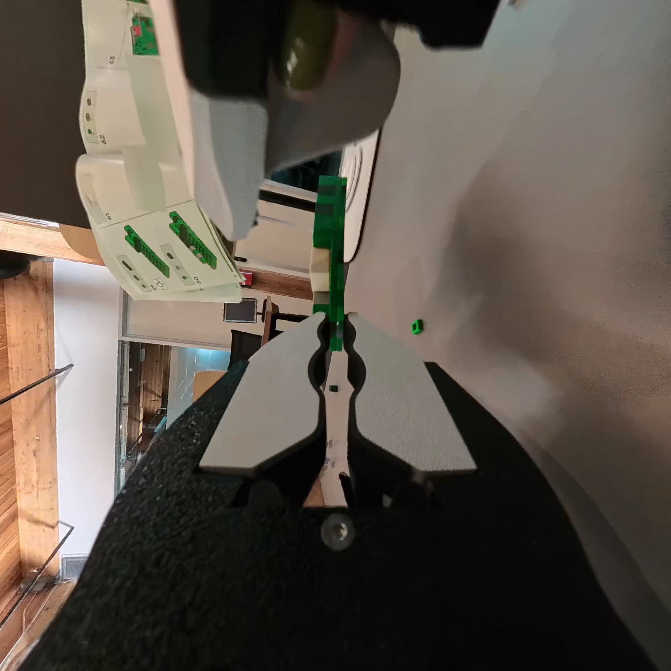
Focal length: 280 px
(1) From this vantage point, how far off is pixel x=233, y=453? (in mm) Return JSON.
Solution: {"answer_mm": 66}
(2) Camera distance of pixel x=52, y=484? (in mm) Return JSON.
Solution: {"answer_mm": 3609}
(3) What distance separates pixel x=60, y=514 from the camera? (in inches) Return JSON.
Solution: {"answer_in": 148.7}
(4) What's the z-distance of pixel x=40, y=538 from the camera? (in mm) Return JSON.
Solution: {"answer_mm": 3731}
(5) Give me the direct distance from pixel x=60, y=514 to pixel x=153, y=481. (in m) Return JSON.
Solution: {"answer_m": 5.718}
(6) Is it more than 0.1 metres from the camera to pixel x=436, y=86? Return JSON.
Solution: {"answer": true}
